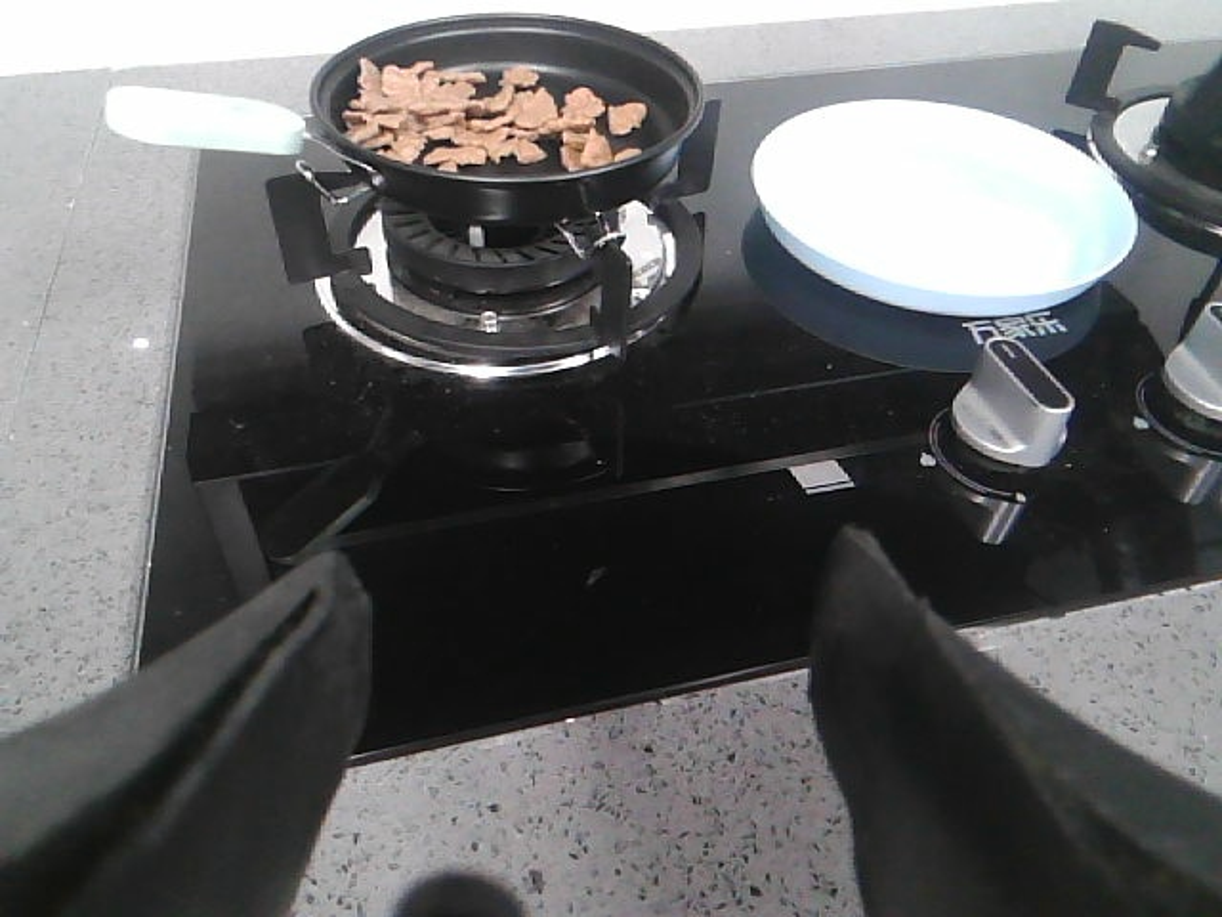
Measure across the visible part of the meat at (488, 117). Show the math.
Physical size ≈ 12.8 cm
Opposite edges: (344, 112), (638, 124)
Size in pixels = √((638 - 344)² + (124 - 112)²) = 294 px
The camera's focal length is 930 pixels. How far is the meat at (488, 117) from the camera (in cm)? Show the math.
Depth = focal length · physical size / size in pixels = 930 · 12.8 / 294 = 40.5 cm
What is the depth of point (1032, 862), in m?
0.072
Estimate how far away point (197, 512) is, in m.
0.337
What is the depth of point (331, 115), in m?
0.389
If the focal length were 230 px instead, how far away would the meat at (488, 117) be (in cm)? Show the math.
Depth = focal length · physical size / size in pixels = 230 · 12.8 / 294 = 10.0 cm
